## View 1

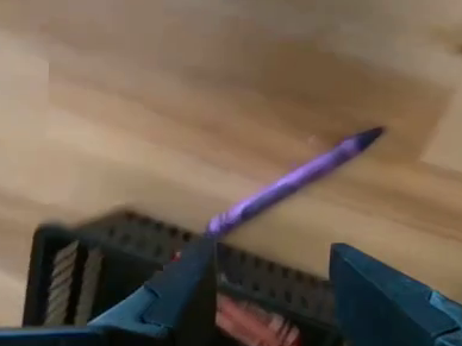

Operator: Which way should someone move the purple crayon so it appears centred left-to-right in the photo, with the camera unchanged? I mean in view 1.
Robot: Left
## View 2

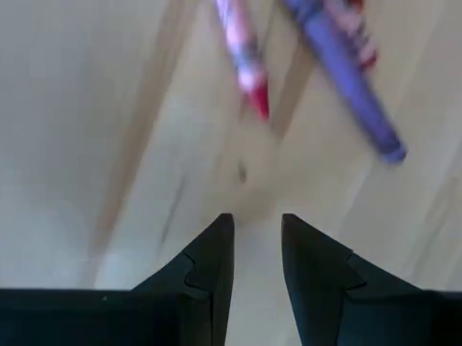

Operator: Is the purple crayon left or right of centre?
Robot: Right
